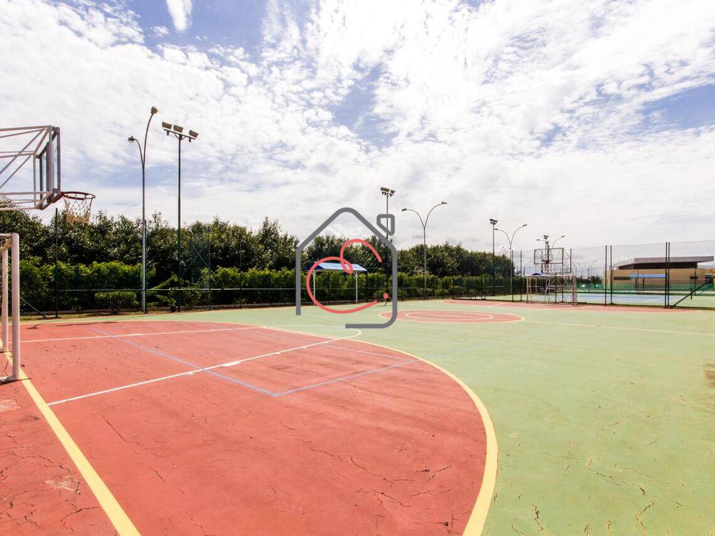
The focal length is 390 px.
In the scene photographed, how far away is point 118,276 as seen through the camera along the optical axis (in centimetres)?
2194

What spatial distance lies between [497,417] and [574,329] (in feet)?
36.1

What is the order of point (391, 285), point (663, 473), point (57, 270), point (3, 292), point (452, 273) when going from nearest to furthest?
point (663, 473) < point (3, 292) < point (57, 270) < point (391, 285) < point (452, 273)

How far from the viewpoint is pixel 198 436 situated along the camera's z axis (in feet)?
15.5

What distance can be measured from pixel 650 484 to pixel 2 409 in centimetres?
821

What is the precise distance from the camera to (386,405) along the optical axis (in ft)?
19.5

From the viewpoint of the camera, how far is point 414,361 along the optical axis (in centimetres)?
900

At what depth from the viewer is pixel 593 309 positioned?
2474cm

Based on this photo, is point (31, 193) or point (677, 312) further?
point (677, 312)

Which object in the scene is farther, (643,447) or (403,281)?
(403,281)

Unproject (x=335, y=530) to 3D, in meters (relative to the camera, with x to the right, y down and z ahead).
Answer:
(-0.17, 2.03, 3.02)

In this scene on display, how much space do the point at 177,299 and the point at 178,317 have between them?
3.41m

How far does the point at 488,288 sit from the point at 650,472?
40.5 m

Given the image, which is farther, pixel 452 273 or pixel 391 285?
pixel 452 273

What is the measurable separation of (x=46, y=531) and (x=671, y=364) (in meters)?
11.0

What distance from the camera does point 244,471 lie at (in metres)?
3.91

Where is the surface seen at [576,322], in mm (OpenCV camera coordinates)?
(9371, 2367, 17042)

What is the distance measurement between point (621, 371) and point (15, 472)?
982cm

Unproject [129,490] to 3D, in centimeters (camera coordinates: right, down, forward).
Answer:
(-209, 204, 352)

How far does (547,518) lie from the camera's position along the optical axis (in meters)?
3.22

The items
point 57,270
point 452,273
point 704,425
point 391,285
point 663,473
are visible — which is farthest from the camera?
point 452,273

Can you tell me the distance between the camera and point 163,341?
11.7m

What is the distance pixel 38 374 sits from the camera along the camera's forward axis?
7603 mm
